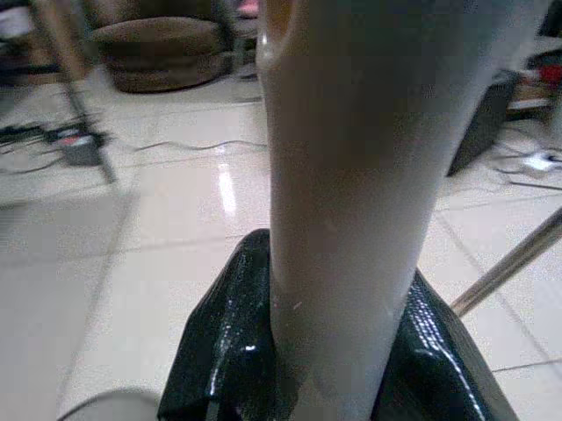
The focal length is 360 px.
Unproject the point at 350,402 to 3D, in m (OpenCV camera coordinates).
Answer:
(0.012, 0.033, 0.062)

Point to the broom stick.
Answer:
(351, 220)

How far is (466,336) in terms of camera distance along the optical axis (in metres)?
0.060

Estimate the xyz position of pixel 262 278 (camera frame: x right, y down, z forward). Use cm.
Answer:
(-0.4, 1.2, 6.3)

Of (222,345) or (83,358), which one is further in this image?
(83,358)

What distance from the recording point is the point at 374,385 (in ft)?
0.201

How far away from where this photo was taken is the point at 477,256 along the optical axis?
3.152ft

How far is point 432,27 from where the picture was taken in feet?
0.142

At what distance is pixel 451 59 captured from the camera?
46 mm

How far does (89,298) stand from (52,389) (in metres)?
0.223

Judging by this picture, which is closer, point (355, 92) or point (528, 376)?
point (355, 92)

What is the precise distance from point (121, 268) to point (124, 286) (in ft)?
0.215

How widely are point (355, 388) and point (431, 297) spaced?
0.82 inches

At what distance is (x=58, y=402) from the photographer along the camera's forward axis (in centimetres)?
76.2

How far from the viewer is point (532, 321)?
0.830m

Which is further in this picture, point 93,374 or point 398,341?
point 93,374

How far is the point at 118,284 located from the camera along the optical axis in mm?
963

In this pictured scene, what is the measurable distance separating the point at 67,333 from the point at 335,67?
1025 millimetres
